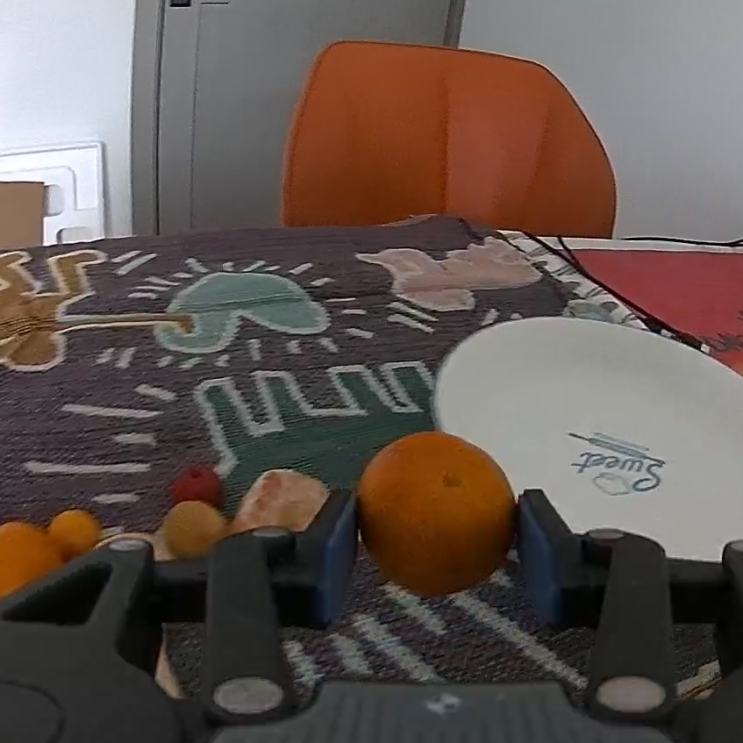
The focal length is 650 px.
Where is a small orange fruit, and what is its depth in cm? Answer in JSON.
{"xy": [436, 501], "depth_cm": 13.2}
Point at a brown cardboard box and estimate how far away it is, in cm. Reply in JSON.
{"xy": [2, 216], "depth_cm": 136.0}
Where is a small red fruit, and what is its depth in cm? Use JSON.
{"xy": [202, 485], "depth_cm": 26.5}
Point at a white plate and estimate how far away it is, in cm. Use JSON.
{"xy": [640, 434], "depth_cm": 36.5}
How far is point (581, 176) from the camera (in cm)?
88.9
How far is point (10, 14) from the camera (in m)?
1.178
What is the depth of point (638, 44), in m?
1.132
